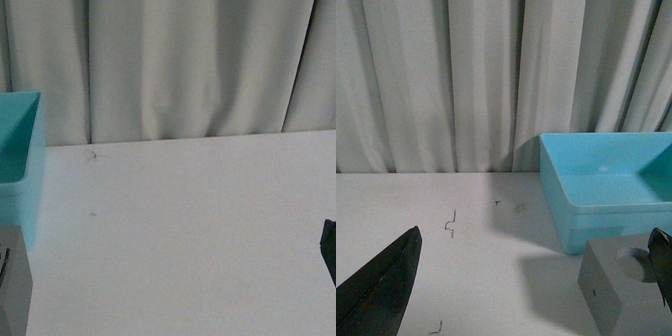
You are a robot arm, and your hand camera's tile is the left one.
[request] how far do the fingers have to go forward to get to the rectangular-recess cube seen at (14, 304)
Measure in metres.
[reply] 0.146 m forward.
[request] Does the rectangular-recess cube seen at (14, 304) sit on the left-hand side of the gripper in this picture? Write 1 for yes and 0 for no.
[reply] 1
